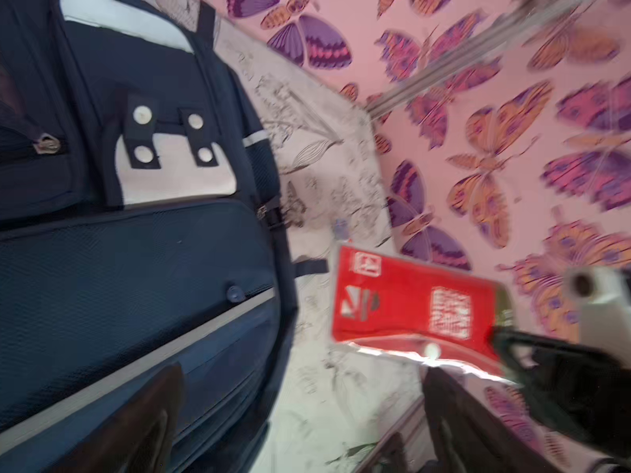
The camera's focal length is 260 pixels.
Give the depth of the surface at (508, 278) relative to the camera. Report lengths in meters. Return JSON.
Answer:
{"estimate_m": 0.591}
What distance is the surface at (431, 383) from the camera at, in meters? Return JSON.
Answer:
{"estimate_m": 0.091}
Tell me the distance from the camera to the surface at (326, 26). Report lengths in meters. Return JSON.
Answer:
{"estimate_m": 0.510}
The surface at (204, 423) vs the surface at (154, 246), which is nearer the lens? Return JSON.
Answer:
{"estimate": "surface at (204, 423)"}
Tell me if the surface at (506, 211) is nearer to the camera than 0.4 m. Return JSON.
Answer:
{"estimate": false}
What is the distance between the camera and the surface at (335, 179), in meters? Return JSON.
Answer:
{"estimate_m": 0.523}
